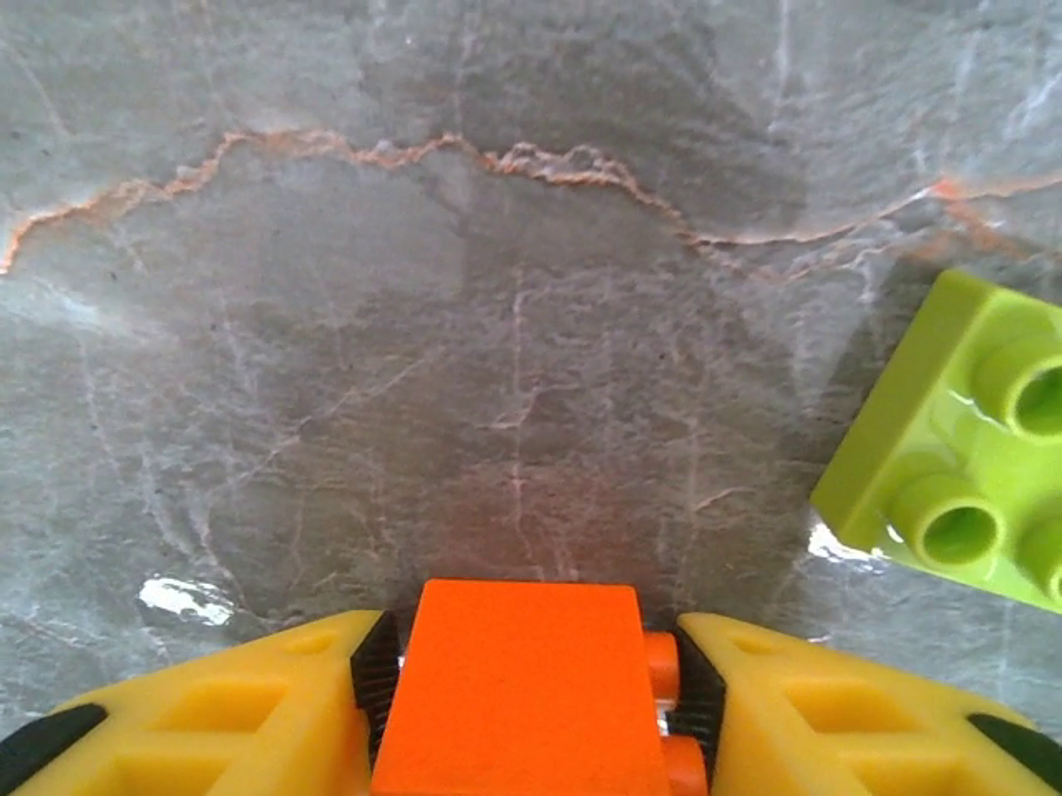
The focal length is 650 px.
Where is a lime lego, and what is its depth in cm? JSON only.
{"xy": [964, 440], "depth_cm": 6.7}
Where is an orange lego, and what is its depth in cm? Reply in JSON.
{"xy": [515, 689], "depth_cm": 7.1}
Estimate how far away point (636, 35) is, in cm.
6.3
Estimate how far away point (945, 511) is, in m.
0.066
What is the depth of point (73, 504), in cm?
8.8
